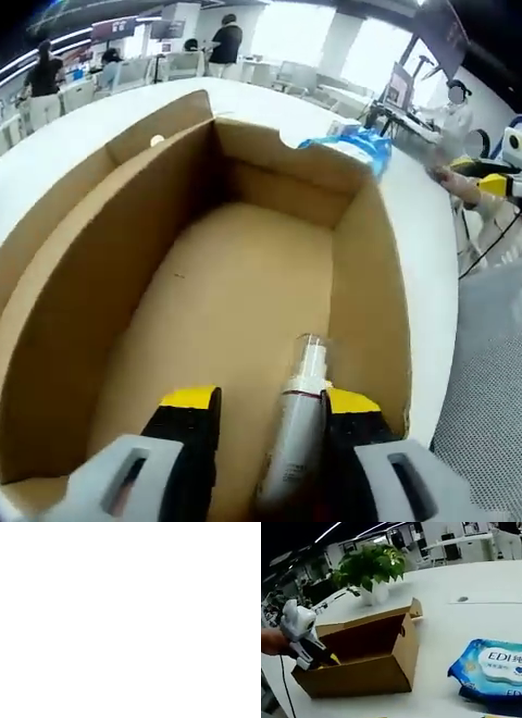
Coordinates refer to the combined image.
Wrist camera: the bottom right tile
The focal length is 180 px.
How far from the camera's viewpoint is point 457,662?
10.20 inches

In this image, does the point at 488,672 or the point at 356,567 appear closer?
the point at 488,672

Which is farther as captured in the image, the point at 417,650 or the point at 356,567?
the point at 356,567

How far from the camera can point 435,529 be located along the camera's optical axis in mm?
4821

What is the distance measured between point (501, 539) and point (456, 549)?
6.607ft

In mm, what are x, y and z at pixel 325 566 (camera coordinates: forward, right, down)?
(5560, -2248, -1791)

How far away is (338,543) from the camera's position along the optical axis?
546.3 cm

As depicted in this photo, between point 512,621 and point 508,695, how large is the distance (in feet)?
0.826

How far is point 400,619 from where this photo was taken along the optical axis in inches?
16.45

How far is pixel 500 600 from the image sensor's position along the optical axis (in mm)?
481

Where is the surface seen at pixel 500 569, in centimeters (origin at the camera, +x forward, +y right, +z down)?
(75.0, 51.7, -26.8)

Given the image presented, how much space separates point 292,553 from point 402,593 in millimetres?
5902

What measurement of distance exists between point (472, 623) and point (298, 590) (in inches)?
237.00

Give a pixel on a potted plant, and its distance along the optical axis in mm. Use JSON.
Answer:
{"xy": [374, 567], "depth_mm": 784}

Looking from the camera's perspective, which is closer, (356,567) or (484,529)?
(356,567)

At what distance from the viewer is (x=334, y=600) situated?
5.090ft

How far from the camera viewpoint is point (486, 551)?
2707 millimetres

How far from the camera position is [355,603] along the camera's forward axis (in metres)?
1.103
